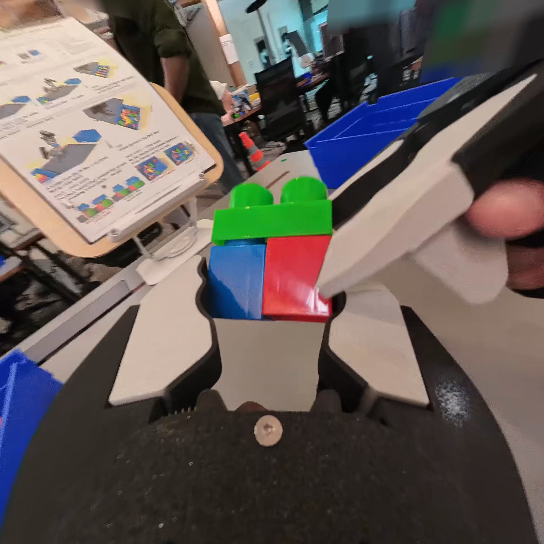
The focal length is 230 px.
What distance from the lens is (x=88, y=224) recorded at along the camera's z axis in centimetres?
38.8

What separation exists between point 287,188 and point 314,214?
0.026 m

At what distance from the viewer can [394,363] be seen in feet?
0.220

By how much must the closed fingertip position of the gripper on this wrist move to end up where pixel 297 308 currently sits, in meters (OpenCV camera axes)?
(0.012, 0.026, -0.043)

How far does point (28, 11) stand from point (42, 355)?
616.3 centimetres

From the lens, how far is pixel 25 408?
0.212m

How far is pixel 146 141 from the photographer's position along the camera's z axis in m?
0.439

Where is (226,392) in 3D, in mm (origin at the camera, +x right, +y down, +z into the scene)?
(-49, 128, 243)

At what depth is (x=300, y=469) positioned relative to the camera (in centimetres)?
4.3

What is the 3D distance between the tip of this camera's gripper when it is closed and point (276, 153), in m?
3.951

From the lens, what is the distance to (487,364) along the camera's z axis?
0.575ft

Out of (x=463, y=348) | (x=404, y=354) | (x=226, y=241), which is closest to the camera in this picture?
(x=404, y=354)

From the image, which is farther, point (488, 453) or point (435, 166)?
point (435, 166)

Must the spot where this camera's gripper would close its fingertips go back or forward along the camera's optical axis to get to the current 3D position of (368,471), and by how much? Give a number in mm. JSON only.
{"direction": "back", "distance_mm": 100}

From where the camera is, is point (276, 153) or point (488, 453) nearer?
point (488, 453)

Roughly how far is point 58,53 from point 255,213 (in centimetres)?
63.0

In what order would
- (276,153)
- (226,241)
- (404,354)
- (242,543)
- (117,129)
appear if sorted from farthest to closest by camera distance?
(276,153) → (117,129) → (226,241) → (404,354) → (242,543)

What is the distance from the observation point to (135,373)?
0.064 m

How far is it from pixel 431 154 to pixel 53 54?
2.254 ft

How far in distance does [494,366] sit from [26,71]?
0.772 metres

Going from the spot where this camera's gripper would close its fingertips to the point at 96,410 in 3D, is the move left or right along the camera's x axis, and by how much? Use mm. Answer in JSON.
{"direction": "left", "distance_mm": 42}

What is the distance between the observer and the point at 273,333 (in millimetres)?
275

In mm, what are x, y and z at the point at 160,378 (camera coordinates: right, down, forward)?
(-31, 29, 63)

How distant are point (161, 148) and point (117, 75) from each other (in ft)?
0.524

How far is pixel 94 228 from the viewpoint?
38.9cm

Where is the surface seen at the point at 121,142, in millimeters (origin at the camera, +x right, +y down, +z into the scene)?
(-279, -239, 422)

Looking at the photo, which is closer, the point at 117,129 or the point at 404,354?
the point at 404,354
